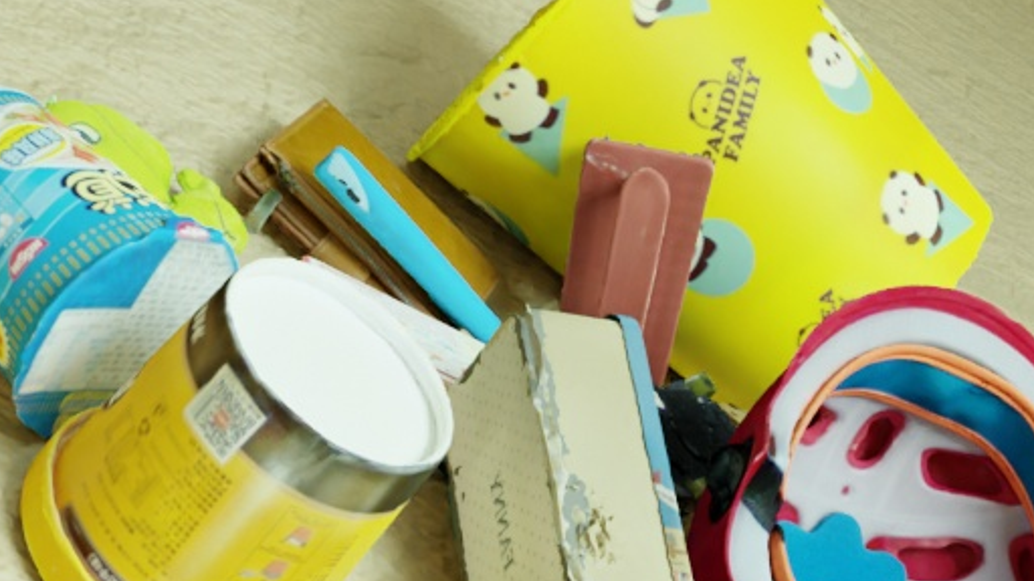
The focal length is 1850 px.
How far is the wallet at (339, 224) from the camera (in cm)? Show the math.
Opposite edges: (271, 137), (485, 339)
True size ≈ 14.4 cm
Size in the image = sqrt((485 - 271)^2 + (339 - 137)^2) = 294 px
Distance = focal length * true size / size in the image = 1850 * 14.4 / 294 = 90.6 cm
